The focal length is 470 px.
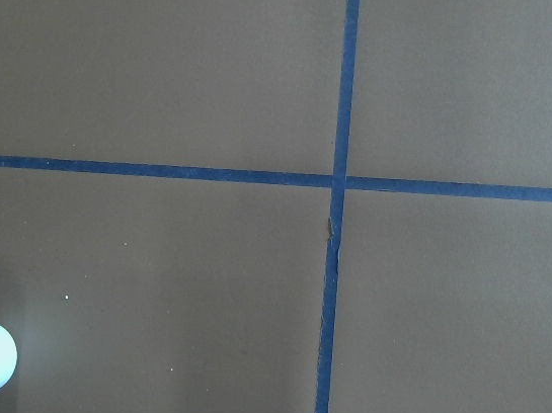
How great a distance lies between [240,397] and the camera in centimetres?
36.2

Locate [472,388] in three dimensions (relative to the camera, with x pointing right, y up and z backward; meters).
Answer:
(0.146, -0.135, -0.345)

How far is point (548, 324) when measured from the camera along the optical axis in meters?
0.344

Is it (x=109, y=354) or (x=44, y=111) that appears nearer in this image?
(x=109, y=354)

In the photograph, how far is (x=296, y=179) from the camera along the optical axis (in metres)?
0.375

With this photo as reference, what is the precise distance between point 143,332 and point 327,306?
0.150m

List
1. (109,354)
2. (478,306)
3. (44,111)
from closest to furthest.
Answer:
(478,306), (109,354), (44,111)

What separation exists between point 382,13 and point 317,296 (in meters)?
0.232

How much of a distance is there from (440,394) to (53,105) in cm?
39.2

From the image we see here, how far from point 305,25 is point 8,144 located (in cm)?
27.4

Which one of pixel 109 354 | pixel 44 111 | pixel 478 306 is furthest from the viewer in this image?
pixel 44 111

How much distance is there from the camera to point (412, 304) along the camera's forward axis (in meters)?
0.356

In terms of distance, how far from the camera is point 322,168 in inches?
14.72

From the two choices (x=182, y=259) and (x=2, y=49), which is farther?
(x=2, y=49)

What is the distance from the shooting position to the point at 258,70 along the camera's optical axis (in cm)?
38.8

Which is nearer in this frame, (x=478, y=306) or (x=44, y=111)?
(x=478, y=306)

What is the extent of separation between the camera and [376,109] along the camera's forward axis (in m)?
0.374

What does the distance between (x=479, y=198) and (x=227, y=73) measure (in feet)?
0.735

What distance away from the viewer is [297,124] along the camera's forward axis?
380 mm

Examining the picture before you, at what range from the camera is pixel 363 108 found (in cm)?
37.5

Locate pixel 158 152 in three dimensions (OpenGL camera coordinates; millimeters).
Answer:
(-98, 45, -390)

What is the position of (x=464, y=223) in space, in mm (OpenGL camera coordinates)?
(144, -13, -358)
